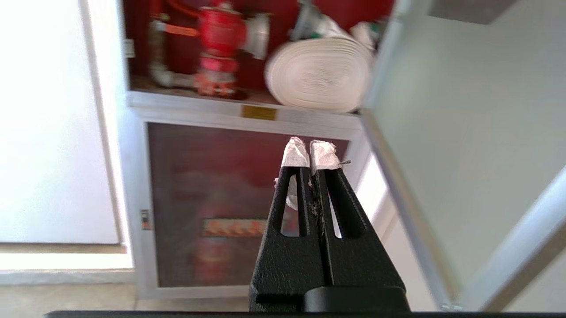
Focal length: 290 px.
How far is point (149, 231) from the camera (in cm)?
89.4
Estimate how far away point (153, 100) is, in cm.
67.2
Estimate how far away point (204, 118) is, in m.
0.712
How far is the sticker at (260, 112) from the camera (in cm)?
72.9
